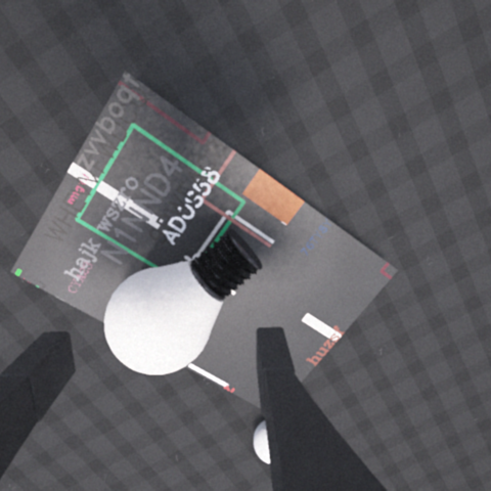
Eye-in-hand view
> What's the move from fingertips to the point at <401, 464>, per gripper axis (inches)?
right 6.2 in / down 7.1 in / forward 4.6 in
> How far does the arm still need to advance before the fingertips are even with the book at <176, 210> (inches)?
approx. 3.2 in
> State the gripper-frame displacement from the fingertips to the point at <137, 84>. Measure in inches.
left 0.9 in / up 3.8 in / forward 3.1 in
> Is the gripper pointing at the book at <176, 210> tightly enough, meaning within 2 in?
yes
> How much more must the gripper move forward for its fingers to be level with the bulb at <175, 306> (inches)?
approx. 1.5 in
